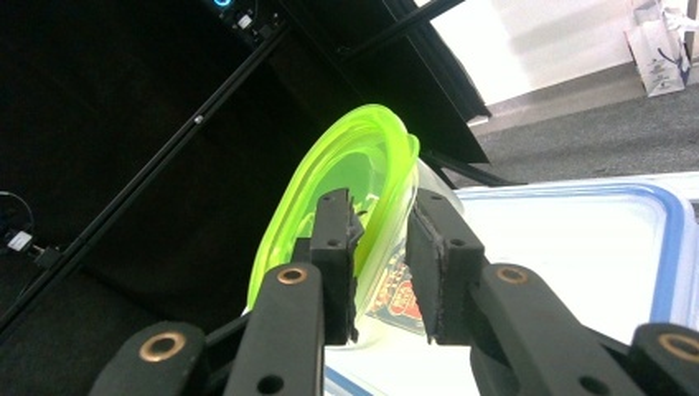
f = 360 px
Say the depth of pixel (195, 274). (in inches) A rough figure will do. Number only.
45
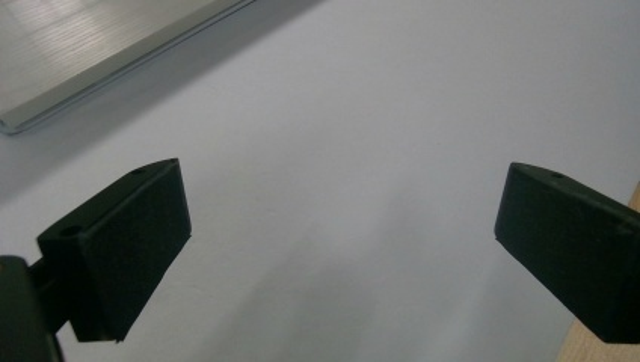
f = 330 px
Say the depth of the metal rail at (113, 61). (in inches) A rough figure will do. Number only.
8
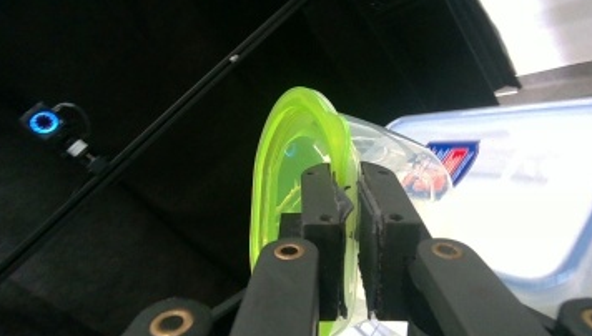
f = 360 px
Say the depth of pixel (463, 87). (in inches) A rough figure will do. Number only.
57
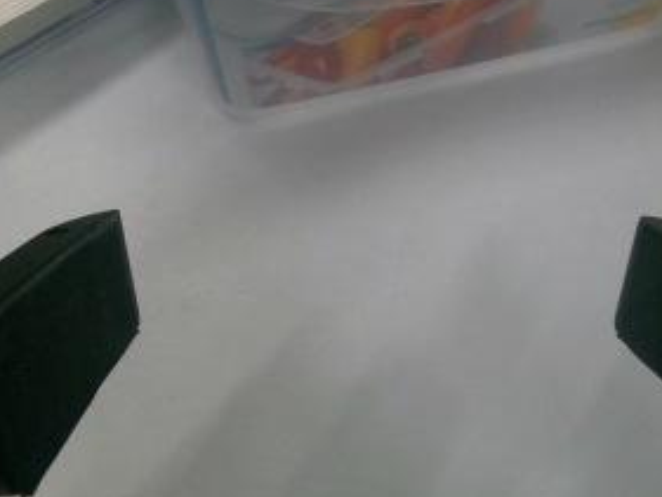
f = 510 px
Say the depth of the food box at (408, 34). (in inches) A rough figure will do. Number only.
6
